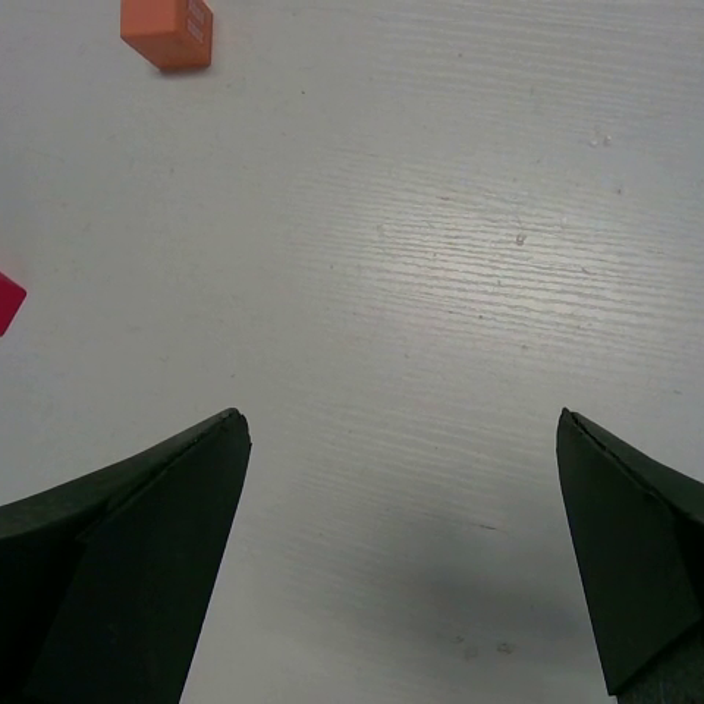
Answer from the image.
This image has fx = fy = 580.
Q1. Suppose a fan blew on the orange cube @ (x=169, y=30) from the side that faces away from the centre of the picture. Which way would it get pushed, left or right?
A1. right

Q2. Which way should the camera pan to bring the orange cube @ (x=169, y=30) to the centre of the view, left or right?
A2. left

